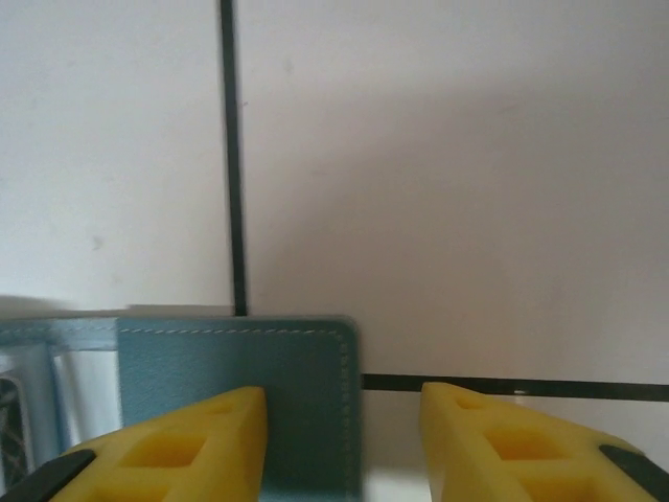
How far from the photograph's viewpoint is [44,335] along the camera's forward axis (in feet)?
0.34

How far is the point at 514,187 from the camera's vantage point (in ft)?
0.28

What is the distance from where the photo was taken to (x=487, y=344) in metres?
0.09

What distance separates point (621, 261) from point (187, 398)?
10.5 centimetres

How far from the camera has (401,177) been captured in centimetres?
8.9

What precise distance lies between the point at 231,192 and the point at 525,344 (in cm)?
7.4

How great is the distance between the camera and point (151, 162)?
9.6cm

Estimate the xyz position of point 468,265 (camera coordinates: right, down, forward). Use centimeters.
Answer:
(2.9, 0.2, 9.0)

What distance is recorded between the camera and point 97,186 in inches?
3.87

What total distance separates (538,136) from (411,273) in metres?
0.04

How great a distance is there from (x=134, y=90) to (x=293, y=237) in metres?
0.05

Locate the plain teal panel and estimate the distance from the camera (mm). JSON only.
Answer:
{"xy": [241, 366], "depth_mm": 100}

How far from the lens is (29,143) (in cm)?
9.9

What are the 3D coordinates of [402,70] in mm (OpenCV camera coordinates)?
(14, -39, 86)

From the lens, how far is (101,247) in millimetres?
101
